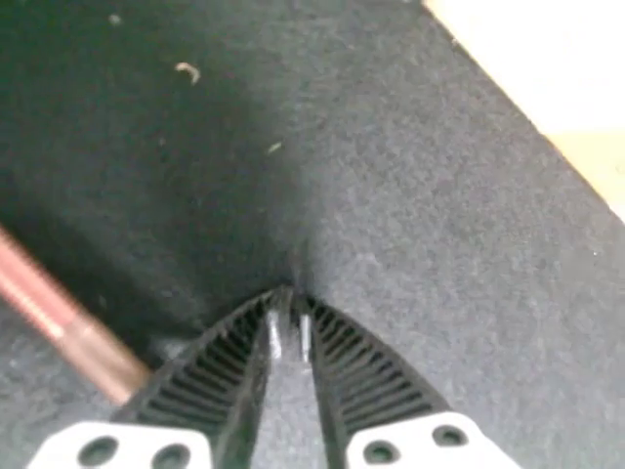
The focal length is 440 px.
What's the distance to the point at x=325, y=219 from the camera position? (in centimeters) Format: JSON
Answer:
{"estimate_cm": 14.2}
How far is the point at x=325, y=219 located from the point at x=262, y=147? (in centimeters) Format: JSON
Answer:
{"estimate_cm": 3.1}
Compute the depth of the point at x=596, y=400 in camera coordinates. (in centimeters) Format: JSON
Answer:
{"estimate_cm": 20.4}
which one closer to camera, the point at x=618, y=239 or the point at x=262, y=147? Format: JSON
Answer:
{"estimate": "point at x=262, y=147"}
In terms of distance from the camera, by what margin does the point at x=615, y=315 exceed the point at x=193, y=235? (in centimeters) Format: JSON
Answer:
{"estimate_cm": 7.4}
